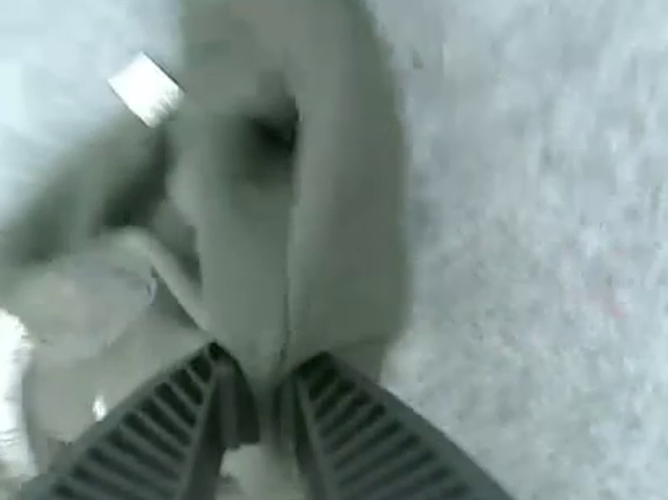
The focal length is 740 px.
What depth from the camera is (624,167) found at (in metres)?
0.21

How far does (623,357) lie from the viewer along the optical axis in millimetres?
219

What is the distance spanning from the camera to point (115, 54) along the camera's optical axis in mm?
220

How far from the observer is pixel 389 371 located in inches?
8.92

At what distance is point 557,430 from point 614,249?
56mm

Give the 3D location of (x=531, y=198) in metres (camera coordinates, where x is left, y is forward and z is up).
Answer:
(-0.057, 0.215, 0.015)

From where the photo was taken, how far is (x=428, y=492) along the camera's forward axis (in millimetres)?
91

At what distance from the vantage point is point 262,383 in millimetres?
129

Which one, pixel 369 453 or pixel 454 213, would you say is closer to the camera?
pixel 369 453

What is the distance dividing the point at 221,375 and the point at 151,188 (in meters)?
0.10

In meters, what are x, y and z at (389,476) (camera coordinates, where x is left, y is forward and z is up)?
(-0.007, 0.095, -0.029)

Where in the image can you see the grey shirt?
(296,187)

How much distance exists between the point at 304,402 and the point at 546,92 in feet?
0.44

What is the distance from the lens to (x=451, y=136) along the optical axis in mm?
214

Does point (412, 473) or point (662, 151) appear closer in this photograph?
point (412, 473)

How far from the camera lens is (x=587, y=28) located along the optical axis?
20.6 centimetres

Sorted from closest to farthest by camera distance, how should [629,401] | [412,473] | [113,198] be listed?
[412,473] < [113,198] < [629,401]
